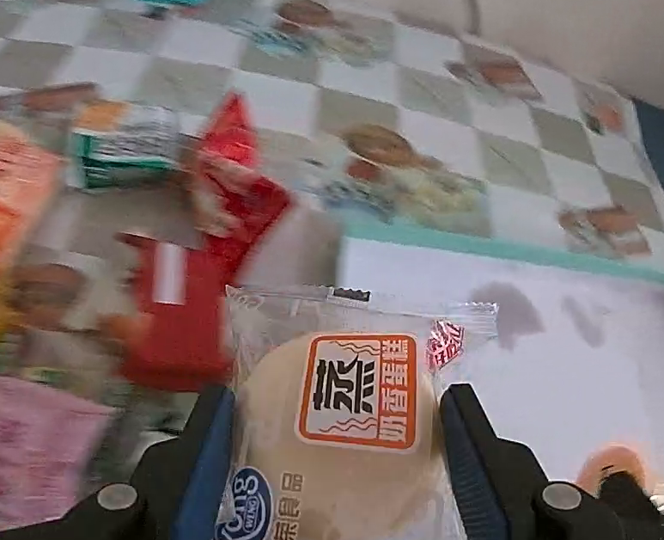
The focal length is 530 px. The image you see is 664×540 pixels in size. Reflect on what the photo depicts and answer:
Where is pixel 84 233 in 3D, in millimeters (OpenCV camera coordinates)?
(-143, -21, 280)

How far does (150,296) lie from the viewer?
0.224m

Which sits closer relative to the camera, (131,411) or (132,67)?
(131,411)

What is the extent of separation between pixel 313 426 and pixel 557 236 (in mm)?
324

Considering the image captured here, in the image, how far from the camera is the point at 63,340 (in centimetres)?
24.5

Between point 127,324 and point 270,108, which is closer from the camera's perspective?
point 127,324

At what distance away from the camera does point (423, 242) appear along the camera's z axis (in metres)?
0.308

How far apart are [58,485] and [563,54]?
60.1 centimetres

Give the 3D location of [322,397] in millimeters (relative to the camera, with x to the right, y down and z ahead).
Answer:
(-2, 28, 114)

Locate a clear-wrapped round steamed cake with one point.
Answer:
(346, 428)

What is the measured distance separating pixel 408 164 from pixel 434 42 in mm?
179

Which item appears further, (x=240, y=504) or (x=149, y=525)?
(x=240, y=504)

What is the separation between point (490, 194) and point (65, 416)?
32.0cm

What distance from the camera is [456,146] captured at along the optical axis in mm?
401

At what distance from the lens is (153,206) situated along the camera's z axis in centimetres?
30.2

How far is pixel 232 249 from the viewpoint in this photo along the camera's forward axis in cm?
27.1

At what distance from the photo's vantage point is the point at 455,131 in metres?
0.411

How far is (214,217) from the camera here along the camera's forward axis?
266mm
